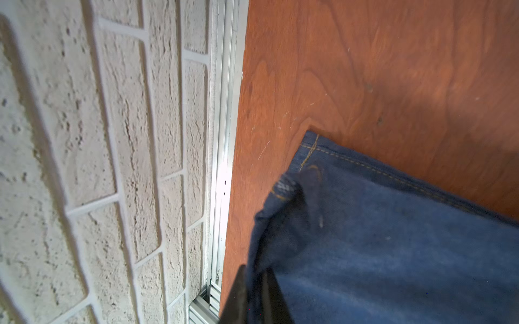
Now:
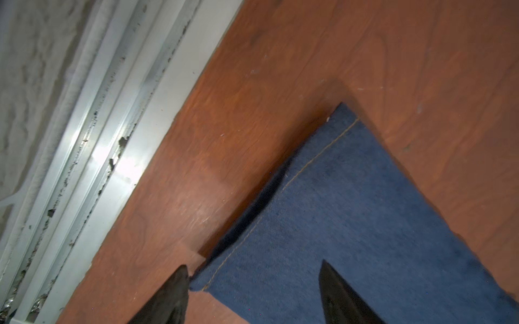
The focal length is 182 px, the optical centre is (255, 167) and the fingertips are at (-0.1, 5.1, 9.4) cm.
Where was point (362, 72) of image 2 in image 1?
[308, 94]
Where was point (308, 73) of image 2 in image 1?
[277, 113]
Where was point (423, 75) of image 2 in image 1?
[356, 66]
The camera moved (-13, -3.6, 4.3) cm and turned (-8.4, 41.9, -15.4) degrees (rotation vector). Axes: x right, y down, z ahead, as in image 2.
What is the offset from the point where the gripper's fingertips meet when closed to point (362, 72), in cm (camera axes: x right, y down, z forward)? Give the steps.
In image 1: (308, 94)
Lens distortion: small
With the camera's turn undone = (308, 94) rotated by (8.4, -41.9, 15.4) degrees = (193, 57)
Disparity in x = 193 - 362 = -169 px
Pixels from centre = 193 - 255 = -62 px
Depth = (focal length * move right - pixels from centre * move ahead) / disparity = (182 * (-13) - (-62) * 4.3) / (-169) = (-2366 - (-266.6)) / (-169) = -2099.4 / (-169) = 12.4 cm
Right of the camera ~ 7.4 cm
Down from the camera ~ -6.1 cm
From the fingertips = (right, down, depth) - fingertips = (7.4, -6.1, 12.4) - (-0.1, 5.1, 9.4) = (7.5, -11.2, 3.0) cm
Is that point where the fingertips would close? no
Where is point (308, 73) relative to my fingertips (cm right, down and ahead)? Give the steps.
In image 1: (277, 113)
Lens distortion: small
With the camera's turn undone = (277, 113) rotated by (8.4, -41.9, 15.4) degrees = (150, 57)
Disparity in x = 150 - 308 = -158 px
Pixels from centre = 150 - 255 = -105 px
Depth = (focal length * move right - pixels from centre * move ahead) / disparity = (182 * (-13) - (-105) * 4.3) / (-158) = (-2366 - (-451.5)) / (-158) = -1914.5 / (-158) = 12.1 cm
Right of the camera ~ 3.6 cm
Down from the camera ~ -5.9 cm
From the fingertips = (right, down, depth) - fingertips = (3.6, -5.9, 12.1) - (-0.1, 5.1, 9.4) = (3.7, -11.0, 2.7) cm
Is that point where the fingertips would close? no
